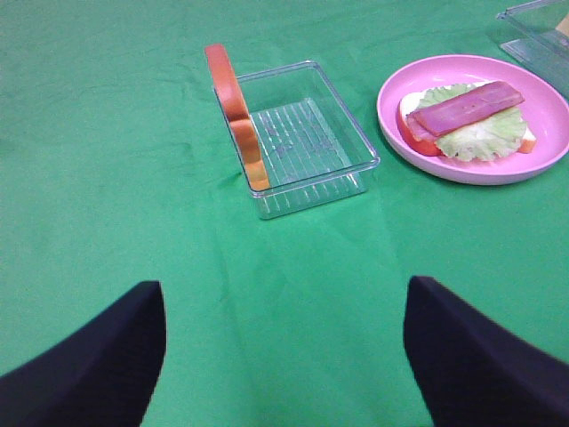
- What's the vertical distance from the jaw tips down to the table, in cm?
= 24.3
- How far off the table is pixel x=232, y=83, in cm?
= 12.7
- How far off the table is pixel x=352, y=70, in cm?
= 0.0
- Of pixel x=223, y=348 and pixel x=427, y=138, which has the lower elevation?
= pixel x=223, y=348
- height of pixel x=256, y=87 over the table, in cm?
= 2.7
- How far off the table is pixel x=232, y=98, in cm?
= 12.0
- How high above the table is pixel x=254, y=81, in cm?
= 3.7
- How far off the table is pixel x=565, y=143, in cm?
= 2.3
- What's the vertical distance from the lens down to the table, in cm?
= 35.5
